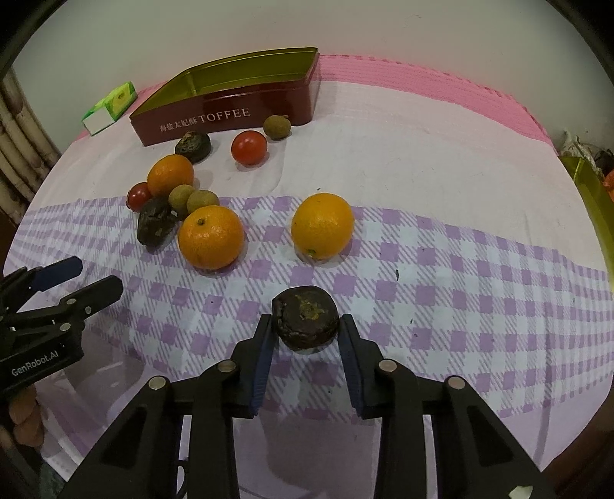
The 3D distance between the checked cloth near 460,276 and the red toffee tin near 238,104 comes to 10 inches.
The dark wrinkled fruit near 306,317 appears at a camera distance of 4 inches.
A string stretched from the dark wrinkled fruit near 306,317 to the surface at 142,331 would measure 5 inches.
The surface at 142,331 is at a depth of 5 inches.
The checked cloth near 460,276 appears at a camera distance of 5 inches.
The camera is separated from the red toffee tin near 238,104 by 8 inches.
